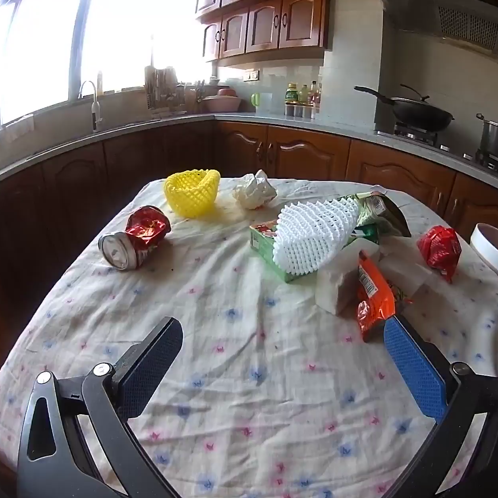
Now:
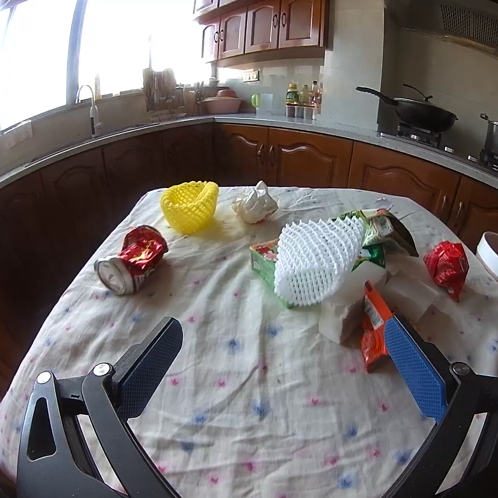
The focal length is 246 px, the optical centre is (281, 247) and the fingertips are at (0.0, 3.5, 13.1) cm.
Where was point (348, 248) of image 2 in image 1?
[343, 222]
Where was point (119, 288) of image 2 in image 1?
[122, 263]
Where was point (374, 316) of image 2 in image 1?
[368, 284]
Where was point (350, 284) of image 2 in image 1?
[344, 256]
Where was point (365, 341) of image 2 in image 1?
[361, 310]
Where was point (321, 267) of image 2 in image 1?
[318, 236]
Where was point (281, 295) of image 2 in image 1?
[279, 264]
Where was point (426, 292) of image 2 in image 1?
[420, 271]
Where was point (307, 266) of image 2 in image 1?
[305, 235]
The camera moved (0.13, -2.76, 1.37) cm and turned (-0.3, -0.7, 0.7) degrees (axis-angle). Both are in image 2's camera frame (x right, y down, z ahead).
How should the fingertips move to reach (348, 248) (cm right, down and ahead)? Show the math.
Match in image 1: (343, 222)
Lens distortion: small
Without the rotation = (343, 222) rotated by (0.3, 0.7, -0.7) degrees = (346, 220)
Disparity in y = 220 - 248 = -28 px
Pixels from centre = 220 - 247 = -27 px
Depth = (focal length * move down - pixels from centre * move ahead) / disparity = (246 * (-2.76) - (-27) * 1.37) / (-28) = (-678.96 - (-36.99)) / (-28) = -641.97 / (-28) = 22.9 cm
Right of the camera ≈ 6.4 cm
Down from the camera ≈ 0.1 cm
Offset = (right, down, depth) - fingertips = (6.4, 0.1, 22.9) - (0.0, 3.5, 13.1) = (6.4, -3.4, 9.8) cm
Between the fingers? no
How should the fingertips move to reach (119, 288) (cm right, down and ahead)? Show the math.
Match in image 1: (122, 263)
Lens distortion: too large to triangulate
Depth by eye ≈ 24.3 cm
Right of the camera ≈ -19.2 cm
Down from the camera ≈ 4.9 cm
Offset = (right, down, depth) - fingertips = (-19.2, 4.9, 24.3) - (0.0, 3.5, 13.1) = (-19.2, 1.4, 11.2) cm
Between the fingers? no
